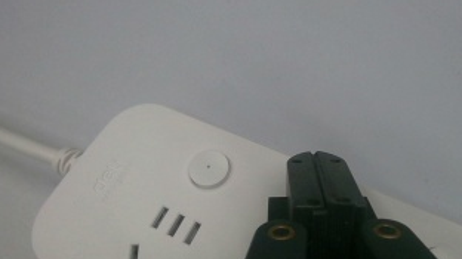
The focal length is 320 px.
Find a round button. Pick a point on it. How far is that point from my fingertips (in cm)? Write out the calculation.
Where the fingertips would meet: at (303, 178), depth ≈ 11.2 cm
Round button: at (208, 166), depth ≈ 11.3 cm
Forward = object depth − fingertip depth = 11.3 − 11.2 = 0.1 cm
Right of the fingertips ≈ -3.3 cm
Down from the fingertips ≈ -0.4 cm
Straight-line distance = √(forward² + right² + down²) = √(0.1² + (-3.3)² + (-0.4)²) = 3.3 cm
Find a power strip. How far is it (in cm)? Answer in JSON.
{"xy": [150, 204], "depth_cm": 10.8}
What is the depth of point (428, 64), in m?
0.174
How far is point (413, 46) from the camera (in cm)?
17.9
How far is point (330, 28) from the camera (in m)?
0.186
